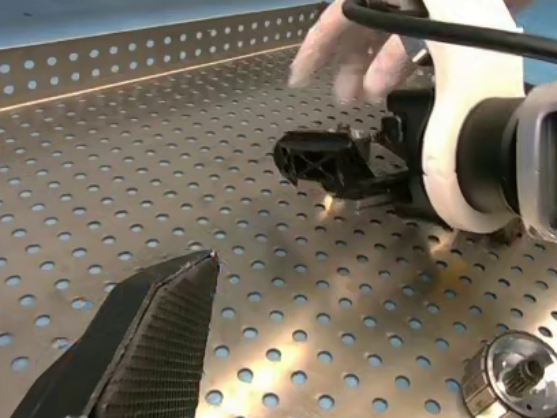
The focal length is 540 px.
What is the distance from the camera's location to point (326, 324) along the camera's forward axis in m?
0.239

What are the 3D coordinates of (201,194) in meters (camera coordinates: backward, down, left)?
(-0.306, -0.008, 0.042)

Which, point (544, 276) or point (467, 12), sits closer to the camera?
point (467, 12)

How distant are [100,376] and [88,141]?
29.3 cm

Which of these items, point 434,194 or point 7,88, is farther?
point 7,88

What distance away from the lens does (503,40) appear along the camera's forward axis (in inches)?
5.55

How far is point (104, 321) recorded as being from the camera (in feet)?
0.257

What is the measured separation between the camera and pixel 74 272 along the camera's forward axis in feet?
0.833

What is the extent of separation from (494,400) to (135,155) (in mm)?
239

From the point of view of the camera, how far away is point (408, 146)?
8.63 inches

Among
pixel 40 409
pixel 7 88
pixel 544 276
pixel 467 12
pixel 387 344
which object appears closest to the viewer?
pixel 40 409

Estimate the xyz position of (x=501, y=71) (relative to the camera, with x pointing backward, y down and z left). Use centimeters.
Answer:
(-19.3, -5.2, -8.5)

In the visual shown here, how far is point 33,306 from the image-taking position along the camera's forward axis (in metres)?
0.237

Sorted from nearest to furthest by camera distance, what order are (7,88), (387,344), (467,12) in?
(467,12) < (387,344) < (7,88)

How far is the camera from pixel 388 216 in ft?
0.990

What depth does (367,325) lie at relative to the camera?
0.790ft

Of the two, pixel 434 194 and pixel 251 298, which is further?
pixel 251 298

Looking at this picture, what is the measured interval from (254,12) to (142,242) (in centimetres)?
27.1

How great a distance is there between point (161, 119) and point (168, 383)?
30.3 cm

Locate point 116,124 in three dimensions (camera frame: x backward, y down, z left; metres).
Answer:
(-0.359, -0.055, 0.104)

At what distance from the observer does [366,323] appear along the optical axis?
244mm

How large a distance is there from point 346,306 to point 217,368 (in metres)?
0.066

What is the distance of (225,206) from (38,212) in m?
0.092
